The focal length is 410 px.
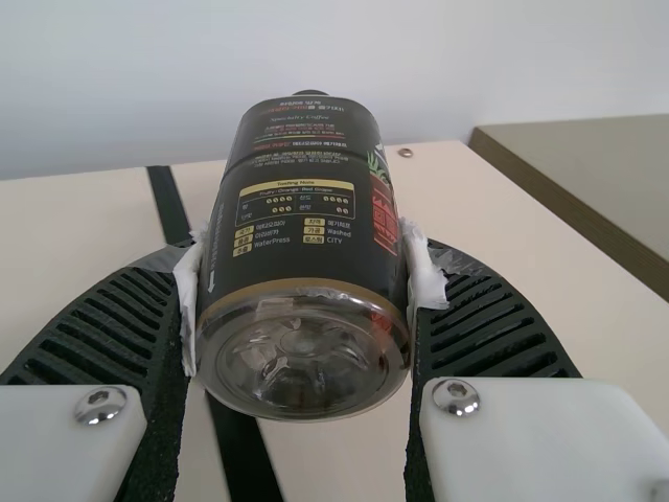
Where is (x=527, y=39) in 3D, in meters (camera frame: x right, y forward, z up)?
(0.214, 0.453, 0.236)

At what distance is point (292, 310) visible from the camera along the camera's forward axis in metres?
0.090

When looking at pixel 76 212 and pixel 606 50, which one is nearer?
pixel 76 212

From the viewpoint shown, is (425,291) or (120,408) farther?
(425,291)

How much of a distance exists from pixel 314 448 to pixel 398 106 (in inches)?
14.40

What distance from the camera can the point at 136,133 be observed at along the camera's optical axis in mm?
342

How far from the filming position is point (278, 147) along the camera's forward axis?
0.381ft

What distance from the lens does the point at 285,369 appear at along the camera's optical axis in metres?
0.102

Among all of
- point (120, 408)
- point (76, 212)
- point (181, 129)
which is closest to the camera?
point (120, 408)

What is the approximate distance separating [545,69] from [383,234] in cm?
50.2

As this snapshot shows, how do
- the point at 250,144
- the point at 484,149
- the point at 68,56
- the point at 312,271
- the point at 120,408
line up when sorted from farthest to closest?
the point at 484,149
the point at 68,56
the point at 250,144
the point at 312,271
the point at 120,408

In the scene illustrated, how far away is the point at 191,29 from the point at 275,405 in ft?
1.033

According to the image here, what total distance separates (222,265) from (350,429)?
12.0cm

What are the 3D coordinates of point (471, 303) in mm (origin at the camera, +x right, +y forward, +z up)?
(30, 90, -12)

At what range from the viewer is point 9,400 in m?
0.063

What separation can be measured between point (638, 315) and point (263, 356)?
281 millimetres

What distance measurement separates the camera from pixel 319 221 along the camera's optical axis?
10.0cm

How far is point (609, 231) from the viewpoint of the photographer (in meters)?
0.382

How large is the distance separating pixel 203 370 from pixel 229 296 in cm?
2.2

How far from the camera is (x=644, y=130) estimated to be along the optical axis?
579 mm

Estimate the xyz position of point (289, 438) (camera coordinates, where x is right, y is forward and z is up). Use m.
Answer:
(-0.020, 0.177, -0.081)

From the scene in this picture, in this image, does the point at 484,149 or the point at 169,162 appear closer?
the point at 169,162

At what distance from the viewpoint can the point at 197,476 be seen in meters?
0.160
